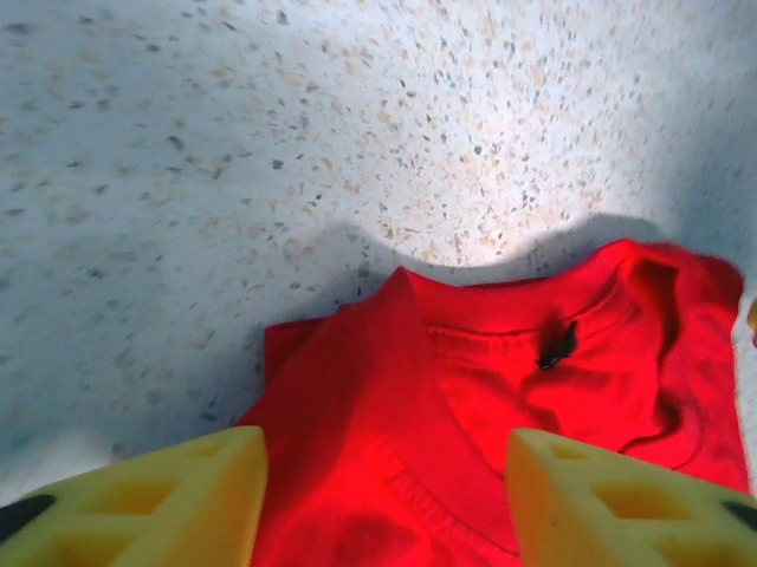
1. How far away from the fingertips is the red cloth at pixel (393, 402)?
About 1.0 inches straight-line.
